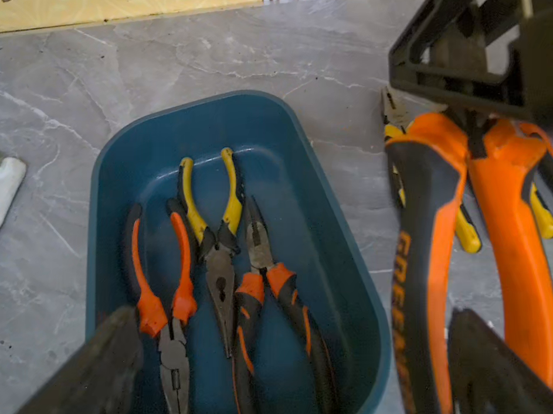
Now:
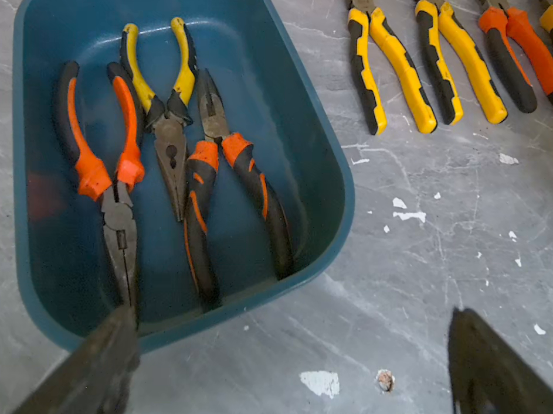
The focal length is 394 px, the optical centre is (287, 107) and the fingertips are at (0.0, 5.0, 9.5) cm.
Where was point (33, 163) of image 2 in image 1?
[102, 299]
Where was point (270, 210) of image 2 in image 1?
[313, 347]
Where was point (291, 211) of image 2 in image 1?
[334, 345]
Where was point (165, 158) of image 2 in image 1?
[215, 291]
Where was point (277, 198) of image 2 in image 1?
[320, 333]
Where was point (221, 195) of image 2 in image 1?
[267, 330]
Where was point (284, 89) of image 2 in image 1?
[320, 214]
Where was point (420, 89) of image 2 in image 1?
[461, 205]
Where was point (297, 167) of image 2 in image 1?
[337, 296]
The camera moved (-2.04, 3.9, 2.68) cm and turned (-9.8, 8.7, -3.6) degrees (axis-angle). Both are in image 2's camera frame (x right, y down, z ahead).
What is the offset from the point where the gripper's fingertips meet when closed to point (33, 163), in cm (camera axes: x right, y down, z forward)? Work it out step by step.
In image 1: (102, 299)
Lens distortion: small, but non-square pixels can throw off triangulation
Estimated depth ≈ 20.8 cm
Right of the camera ≈ -13.4 cm
Down from the camera ≈ 2.8 cm
Offset = (right, down, depth) − fingertips = (-13.4, 2.8, 20.8) − (0.0, 5.0, 9.5) = (-13.4, -2.2, 11.3) cm
Is that point where the fingertips would close? no
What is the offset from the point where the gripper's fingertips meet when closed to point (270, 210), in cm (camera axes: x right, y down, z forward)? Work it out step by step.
In image 1: (313, 347)
Lens distortion: small, but non-square pixels can throw off triangulation
Estimated depth ≈ 24.8 cm
Right of the camera ≈ -1.0 cm
Down from the camera ≈ 6.1 cm
Offset = (right, down, depth) − fingertips = (-1.0, 6.1, 24.8) − (0.0, 5.0, 9.5) = (-1.0, 1.1, 15.3) cm
Is that point where the fingertips would close? no
